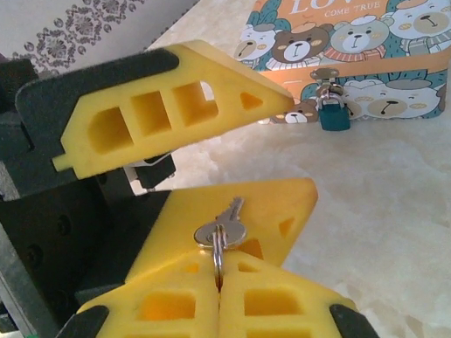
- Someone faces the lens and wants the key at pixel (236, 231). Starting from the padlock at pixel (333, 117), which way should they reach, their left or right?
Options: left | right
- right
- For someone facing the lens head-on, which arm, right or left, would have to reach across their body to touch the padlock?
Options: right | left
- right
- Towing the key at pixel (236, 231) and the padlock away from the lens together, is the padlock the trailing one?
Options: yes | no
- no
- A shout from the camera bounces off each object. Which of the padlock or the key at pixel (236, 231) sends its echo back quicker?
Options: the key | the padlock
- the key
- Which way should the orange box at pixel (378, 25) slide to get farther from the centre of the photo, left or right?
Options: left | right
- right
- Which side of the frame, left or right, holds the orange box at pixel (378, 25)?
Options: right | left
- right
